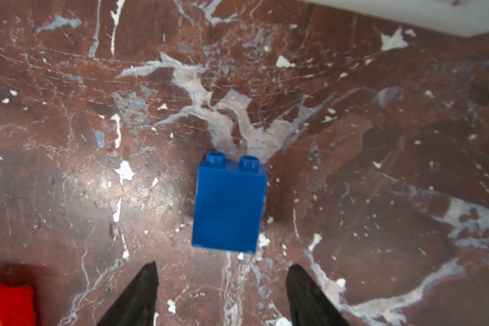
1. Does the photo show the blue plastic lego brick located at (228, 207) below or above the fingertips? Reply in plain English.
The blue plastic lego brick located at (228, 207) appears above the fingertips in the photo.
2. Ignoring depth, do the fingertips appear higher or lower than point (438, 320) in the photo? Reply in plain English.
The fingertips are higher in the photo.
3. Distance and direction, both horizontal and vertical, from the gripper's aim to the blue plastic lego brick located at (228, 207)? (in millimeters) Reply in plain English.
Jog 3 millimetres to the right and 16 millimetres up.
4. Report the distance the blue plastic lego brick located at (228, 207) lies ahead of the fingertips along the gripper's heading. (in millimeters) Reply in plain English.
About 20 millimetres.
